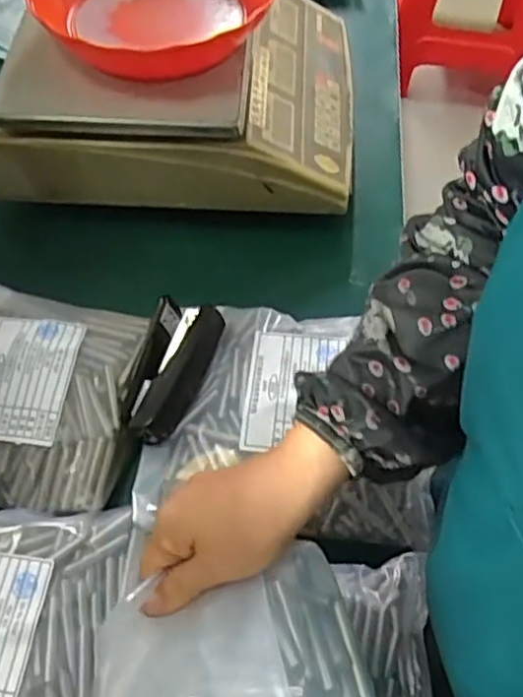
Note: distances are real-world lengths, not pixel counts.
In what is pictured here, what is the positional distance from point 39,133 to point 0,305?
144mm

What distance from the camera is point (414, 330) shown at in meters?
0.34

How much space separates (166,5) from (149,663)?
0.54 meters

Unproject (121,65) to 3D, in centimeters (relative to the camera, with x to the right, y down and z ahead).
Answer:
(-10.9, -21.9, 52.0)

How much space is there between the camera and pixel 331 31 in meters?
0.69

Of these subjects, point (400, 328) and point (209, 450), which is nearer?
point (400, 328)

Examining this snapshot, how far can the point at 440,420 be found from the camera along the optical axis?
35.6 centimetres

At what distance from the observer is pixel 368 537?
45.0 centimetres

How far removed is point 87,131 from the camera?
1.743 ft

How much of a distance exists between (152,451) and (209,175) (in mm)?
238

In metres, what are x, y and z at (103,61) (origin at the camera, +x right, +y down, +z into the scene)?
(-0.122, -0.221, 0.517)

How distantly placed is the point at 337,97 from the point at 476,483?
1.511 feet

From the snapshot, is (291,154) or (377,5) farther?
(377,5)

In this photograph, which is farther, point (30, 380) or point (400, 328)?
point (30, 380)

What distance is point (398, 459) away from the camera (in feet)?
1.10

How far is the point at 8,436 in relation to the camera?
45.2cm

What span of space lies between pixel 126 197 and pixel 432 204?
5.402ft

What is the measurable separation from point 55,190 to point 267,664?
43.2 centimetres

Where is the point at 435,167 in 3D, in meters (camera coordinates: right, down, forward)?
(0.528, -0.548, 2.079)

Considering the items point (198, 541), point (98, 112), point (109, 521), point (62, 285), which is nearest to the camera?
point (198, 541)

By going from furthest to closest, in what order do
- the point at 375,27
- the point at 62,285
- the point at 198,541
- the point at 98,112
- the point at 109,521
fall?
the point at 375,27 → the point at 62,285 → the point at 98,112 → the point at 109,521 → the point at 198,541

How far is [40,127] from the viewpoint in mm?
532

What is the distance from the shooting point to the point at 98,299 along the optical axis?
2.173ft
